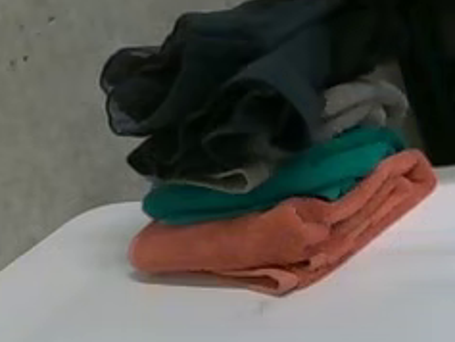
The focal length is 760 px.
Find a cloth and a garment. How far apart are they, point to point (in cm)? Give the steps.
Cloth: at (277, 250), depth ≈ 56.0 cm
Garment: at (375, 102), depth ≈ 61.2 cm
Gap across the image ≈ 14.1 cm
Depth gap = 61.2 − 56.0 = 5.2 cm
Distance = √(gap across the image² + depth gap²) = √(14.1² + 5.2²) = 15.0 cm
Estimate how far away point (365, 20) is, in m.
0.59
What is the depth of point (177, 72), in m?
0.60
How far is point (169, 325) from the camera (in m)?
0.58
